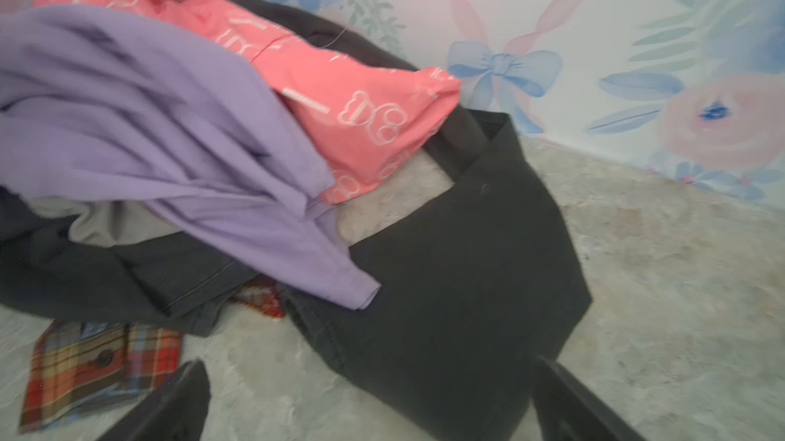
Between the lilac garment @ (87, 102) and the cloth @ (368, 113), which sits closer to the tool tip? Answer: The closer one is the cloth.
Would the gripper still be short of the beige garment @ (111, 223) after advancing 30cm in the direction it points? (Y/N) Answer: N
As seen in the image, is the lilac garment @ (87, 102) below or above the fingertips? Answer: The lilac garment @ (87, 102) appears above the fingertips in the image.
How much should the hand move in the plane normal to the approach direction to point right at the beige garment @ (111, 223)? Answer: You'd move 22.2cm left and 7.9cm down.
